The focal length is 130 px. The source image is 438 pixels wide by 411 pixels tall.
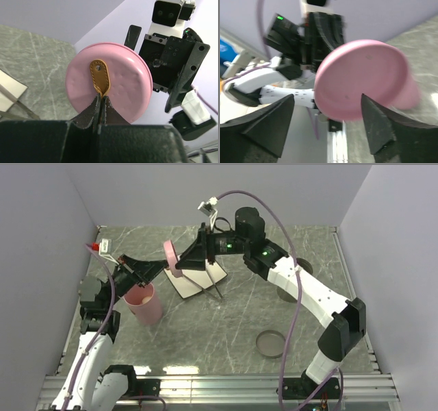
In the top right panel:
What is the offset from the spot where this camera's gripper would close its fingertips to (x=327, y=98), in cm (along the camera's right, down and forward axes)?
(0.0, 0.4, 2.5)

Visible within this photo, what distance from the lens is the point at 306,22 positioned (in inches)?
8.61

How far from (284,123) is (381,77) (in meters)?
0.13

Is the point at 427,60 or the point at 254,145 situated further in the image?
the point at 427,60

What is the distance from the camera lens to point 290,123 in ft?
2.56

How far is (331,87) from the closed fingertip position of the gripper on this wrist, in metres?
0.03

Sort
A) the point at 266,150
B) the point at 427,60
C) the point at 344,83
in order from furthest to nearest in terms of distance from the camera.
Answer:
the point at 427,60 > the point at 344,83 > the point at 266,150

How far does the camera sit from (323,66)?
0.14 m

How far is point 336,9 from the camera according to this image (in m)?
0.55

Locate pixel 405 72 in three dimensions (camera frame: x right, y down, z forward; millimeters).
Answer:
(88, -9, 158)

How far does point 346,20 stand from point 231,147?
2.011ft

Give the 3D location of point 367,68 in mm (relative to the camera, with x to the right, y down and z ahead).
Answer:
(46, -16, 169)

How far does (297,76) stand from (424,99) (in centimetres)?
39.2

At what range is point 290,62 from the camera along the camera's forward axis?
32.2 cm

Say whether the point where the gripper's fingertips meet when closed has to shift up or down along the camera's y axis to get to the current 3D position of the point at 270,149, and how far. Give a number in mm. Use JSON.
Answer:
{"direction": "down", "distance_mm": 30}

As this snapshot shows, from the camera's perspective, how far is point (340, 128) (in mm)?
550

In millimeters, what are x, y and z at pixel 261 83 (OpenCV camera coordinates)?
(-210, 8, 398)

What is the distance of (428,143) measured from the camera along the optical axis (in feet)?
0.16

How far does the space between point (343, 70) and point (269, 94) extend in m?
0.40

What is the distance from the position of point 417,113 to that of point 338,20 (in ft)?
1.23

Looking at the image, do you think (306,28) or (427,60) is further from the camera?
(427,60)

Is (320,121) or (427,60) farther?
(320,121)

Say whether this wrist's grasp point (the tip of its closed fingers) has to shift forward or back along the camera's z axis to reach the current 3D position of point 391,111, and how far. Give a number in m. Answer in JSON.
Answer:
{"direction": "back", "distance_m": 0.054}

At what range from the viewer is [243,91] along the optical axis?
16.81 inches

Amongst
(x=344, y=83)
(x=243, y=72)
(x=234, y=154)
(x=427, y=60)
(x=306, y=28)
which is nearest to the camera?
(x=234, y=154)

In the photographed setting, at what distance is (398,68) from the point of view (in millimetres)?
162

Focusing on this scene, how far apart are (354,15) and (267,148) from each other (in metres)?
0.59
